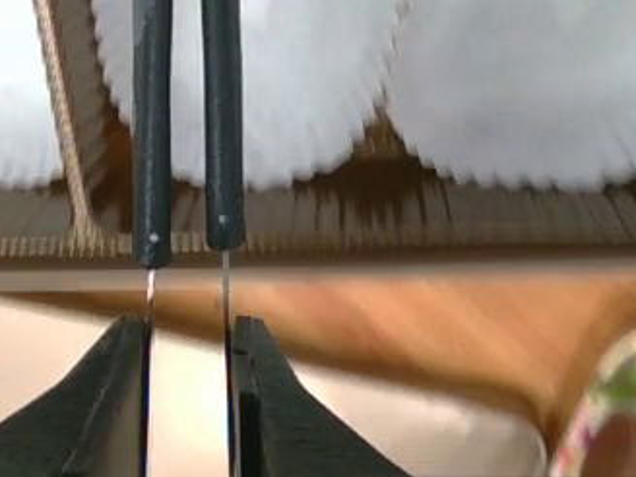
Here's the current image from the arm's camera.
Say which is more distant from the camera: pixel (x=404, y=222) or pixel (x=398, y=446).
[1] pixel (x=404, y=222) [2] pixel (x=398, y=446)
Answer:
[2] pixel (x=398, y=446)
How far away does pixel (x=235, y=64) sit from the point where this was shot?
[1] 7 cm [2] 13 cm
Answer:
[2] 13 cm
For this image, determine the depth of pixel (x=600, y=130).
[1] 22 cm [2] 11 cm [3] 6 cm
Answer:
[1] 22 cm
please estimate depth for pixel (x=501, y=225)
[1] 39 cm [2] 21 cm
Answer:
[2] 21 cm
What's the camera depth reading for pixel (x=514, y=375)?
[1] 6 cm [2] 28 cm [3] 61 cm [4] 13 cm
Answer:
[2] 28 cm
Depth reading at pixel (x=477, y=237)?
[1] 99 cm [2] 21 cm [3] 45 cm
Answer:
[2] 21 cm
